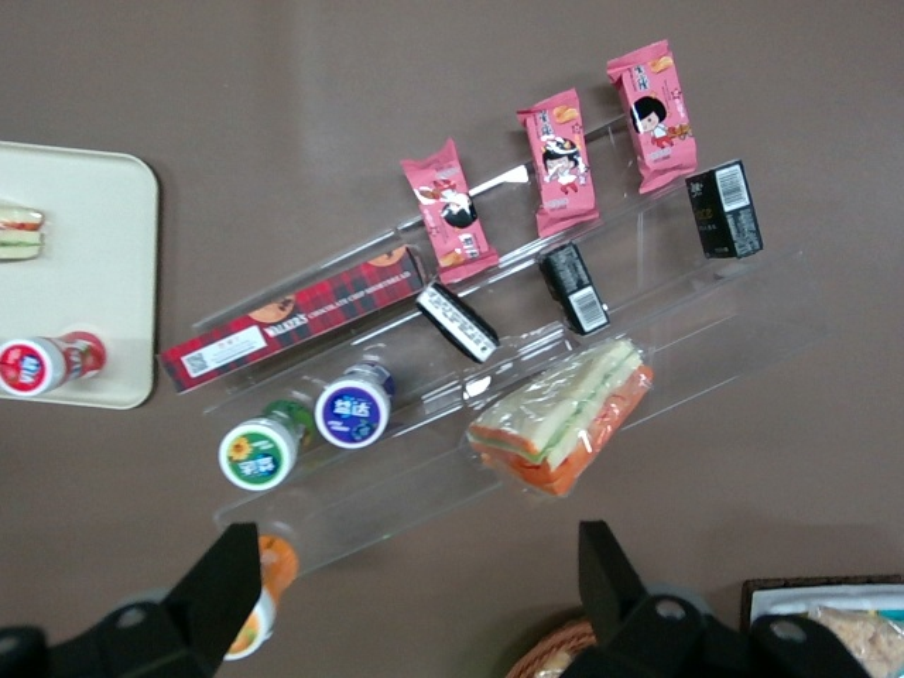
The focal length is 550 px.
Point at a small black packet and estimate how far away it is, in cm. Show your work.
Position in the image: (721, 191)
Opposite edges: (713, 169), (736, 256)
Size in the image = √((736 − 713)² + (256 − 169)²) = 90 px
Actual size ≈ 7.0 cm
Depth = focal length × actual size / size in the image = 550 × 7.0 / 90 = 42.8 cm
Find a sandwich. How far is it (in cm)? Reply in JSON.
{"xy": [551, 427], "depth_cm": 34.0}
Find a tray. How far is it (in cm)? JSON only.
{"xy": [95, 197], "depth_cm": 55.5}
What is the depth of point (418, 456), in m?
0.594
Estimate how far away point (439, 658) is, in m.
0.629
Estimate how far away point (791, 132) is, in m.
0.551
